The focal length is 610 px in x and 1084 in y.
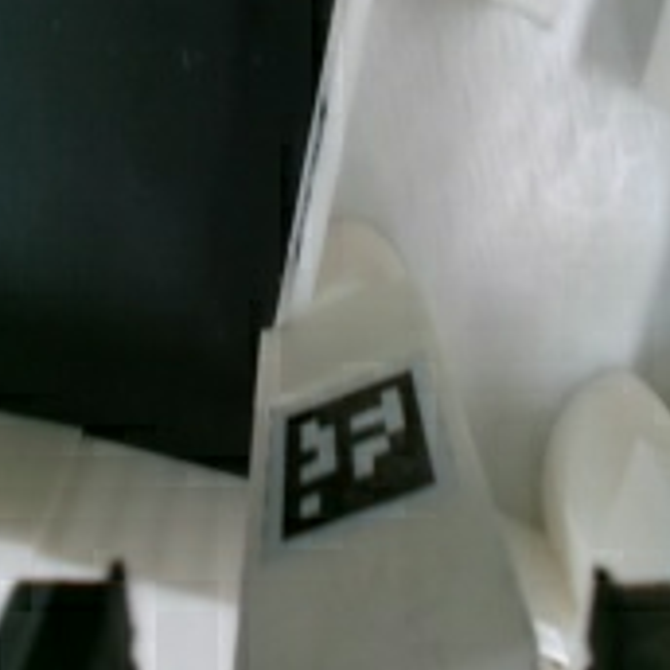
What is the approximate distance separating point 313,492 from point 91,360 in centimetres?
8.5

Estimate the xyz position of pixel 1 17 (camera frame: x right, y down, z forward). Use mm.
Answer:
(-71, -38, 128)

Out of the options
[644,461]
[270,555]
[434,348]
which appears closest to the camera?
[270,555]

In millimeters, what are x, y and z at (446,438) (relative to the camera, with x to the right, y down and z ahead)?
(15, 8, 83)

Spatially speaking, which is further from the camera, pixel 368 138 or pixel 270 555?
pixel 368 138

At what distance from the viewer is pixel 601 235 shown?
0.469ft

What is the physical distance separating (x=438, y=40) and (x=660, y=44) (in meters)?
0.048

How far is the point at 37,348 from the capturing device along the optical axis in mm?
144

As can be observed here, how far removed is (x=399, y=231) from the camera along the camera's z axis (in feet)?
0.460

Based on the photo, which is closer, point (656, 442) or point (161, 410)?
point (656, 442)

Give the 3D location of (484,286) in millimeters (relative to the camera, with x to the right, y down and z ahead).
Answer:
(35, -6, 144)

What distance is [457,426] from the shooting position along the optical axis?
3.34 inches

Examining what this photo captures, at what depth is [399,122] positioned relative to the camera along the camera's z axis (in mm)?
135

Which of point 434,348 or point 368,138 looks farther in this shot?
point 368,138

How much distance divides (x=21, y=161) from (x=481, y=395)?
0.110 meters

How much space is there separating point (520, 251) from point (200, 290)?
0.243 ft

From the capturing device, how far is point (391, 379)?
9.4cm

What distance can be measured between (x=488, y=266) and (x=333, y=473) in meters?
0.073

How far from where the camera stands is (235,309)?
0.472 ft

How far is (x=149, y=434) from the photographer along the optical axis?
0.149 metres

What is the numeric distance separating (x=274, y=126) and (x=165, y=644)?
0.217 ft

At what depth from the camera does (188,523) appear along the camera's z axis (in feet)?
0.456

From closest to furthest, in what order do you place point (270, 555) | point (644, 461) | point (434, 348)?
point (270, 555), point (434, 348), point (644, 461)
